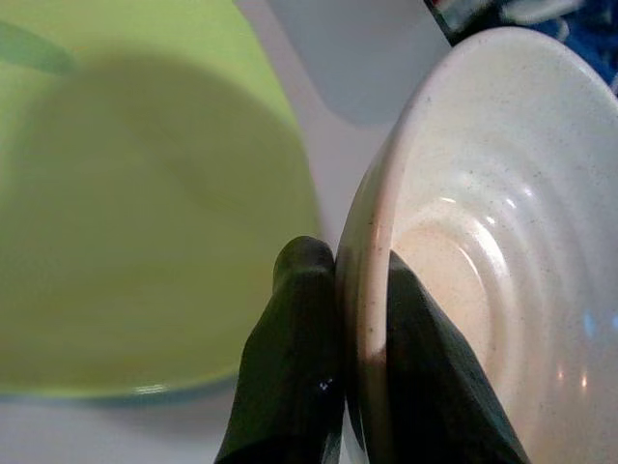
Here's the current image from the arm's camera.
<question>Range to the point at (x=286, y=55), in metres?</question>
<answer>0.261</answer>
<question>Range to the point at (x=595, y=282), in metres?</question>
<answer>0.163</answer>
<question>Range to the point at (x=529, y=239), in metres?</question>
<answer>0.165</answer>
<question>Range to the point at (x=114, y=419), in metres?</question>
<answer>0.114</answer>
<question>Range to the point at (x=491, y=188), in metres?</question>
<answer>0.157</answer>
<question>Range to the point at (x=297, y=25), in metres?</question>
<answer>0.288</answer>
